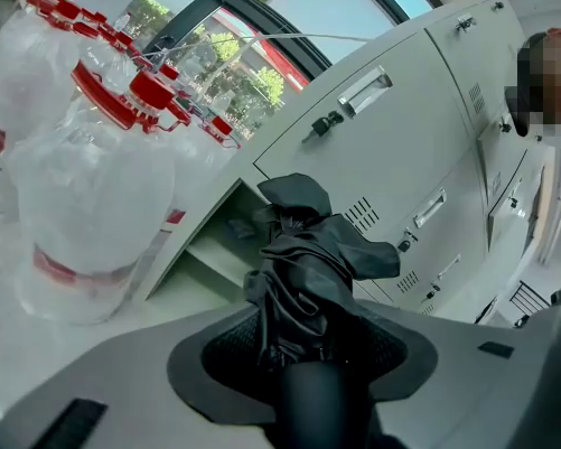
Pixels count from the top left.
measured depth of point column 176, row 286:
50.5 cm
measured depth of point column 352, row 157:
27.0 cm
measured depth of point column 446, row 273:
41.8 cm
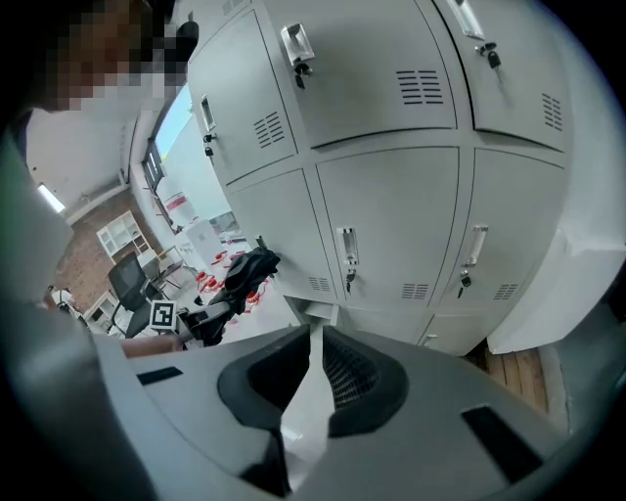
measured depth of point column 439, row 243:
27.3 cm
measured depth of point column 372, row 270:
39.3 cm
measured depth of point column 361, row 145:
23.5 cm
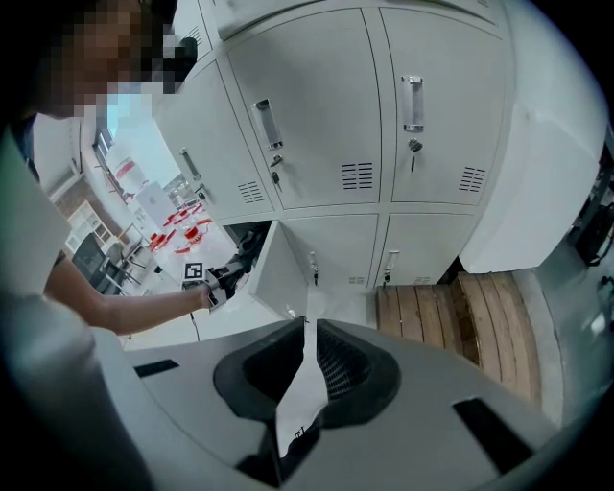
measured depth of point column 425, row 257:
43.7 cm
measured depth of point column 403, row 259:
46.7 cm
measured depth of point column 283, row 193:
38.8 cm
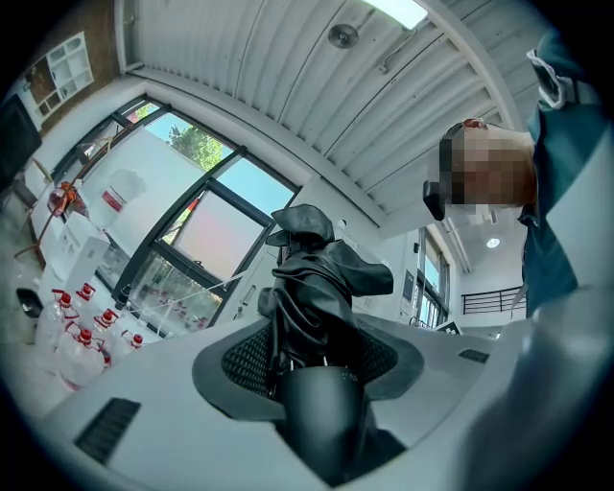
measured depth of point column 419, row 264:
323.1 cm
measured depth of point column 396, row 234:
201.7 cm
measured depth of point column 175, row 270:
119.3 cm
